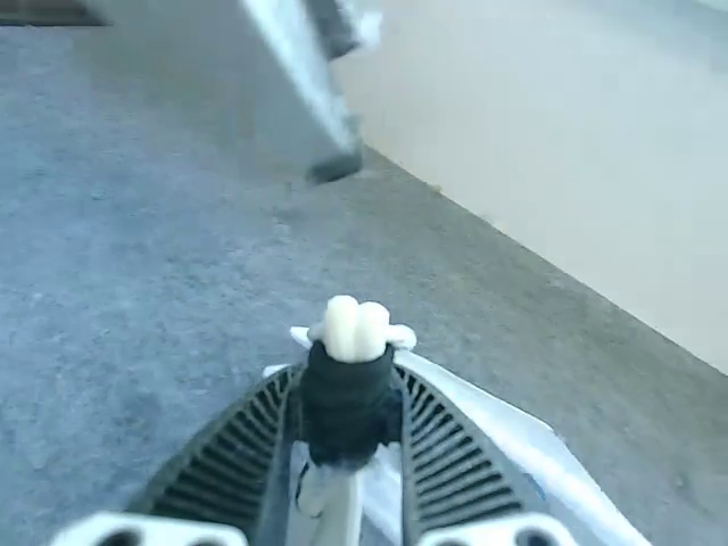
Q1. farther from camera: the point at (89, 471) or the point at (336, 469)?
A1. The point at (89, 471) is further.

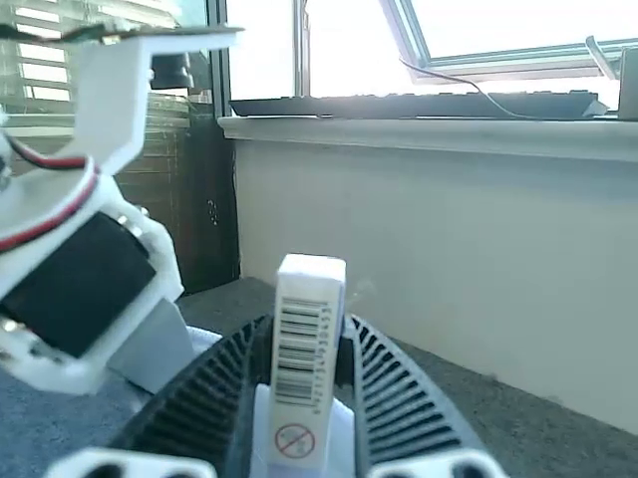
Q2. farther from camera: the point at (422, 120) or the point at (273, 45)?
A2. The point at (273, 45) is further.

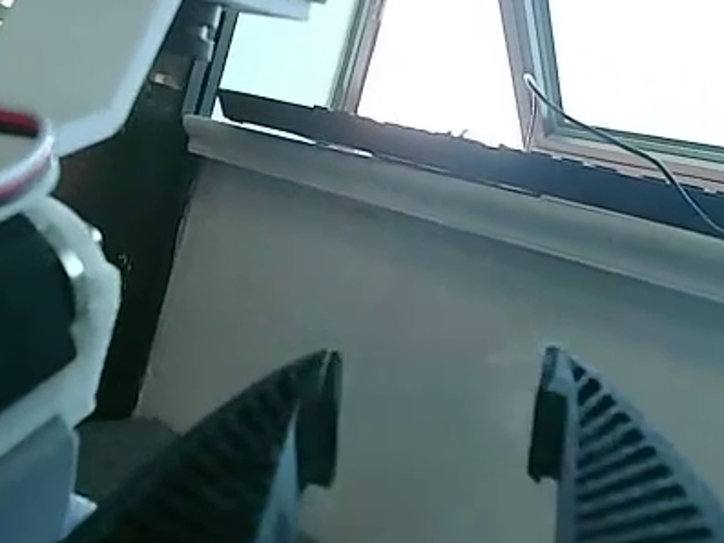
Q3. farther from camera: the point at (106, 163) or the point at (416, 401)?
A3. The point at (106, 163) is further.

